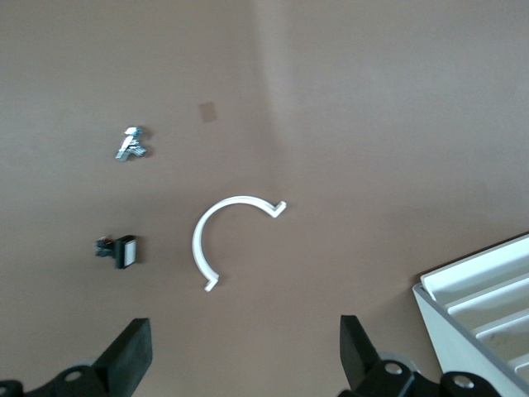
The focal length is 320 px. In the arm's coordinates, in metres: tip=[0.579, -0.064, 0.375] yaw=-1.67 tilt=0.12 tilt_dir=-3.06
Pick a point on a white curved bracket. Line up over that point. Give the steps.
White curved bracket: at (259, 203)
Spot straight below the gripper: (255, 193)
Offset right in the image ≈ 0.006 m
Offset up in the image ≈ -0.013 m
Image right, in the arm's axes = (cos(yaw), sin(yaw)) = (cos(-1.67), sin(-1.67)) = (-0.099, -0.995)
Image up, in the arm's axes = (-sin(yaw), cos(yaw)) = (0.995, -0.099)
Move = offset right × image right + offset up × image up = 0.006 × (-0.099, -0.995) + (-0.013) × (0.995, -0.099) = (-0.014, -0.005) m
New position = tip + move = (0.579, -0.064) + (-0.014, -0.005) = (0.565, -0.069) m
Length of the move = √((-0.014)² + (-0.005)²) = 0.015 m
Lined up already (within 0.02 m)? 0.015 < 0.02, so yes
